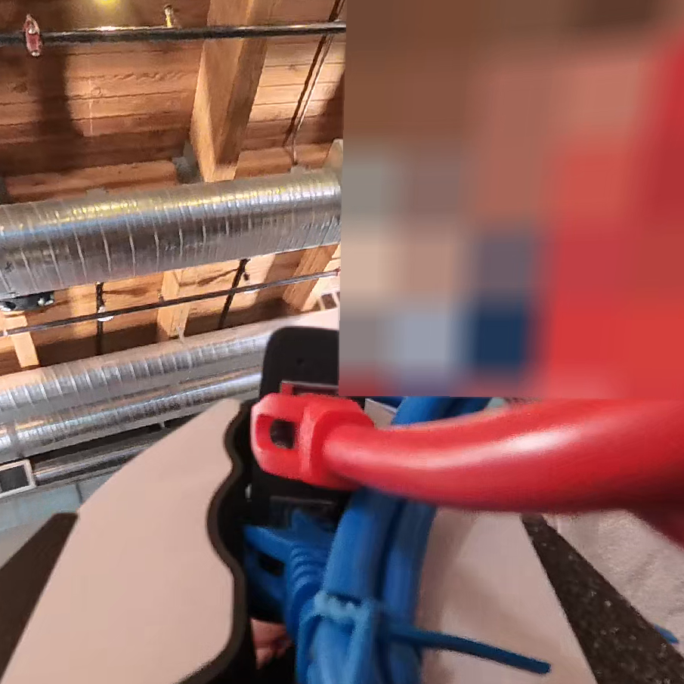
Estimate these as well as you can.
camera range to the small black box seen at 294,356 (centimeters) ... 14.1
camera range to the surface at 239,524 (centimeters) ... 10.0
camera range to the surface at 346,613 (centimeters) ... 6.6
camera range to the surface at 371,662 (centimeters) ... 5.9
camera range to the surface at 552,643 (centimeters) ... 7.1
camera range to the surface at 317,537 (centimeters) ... 9.4
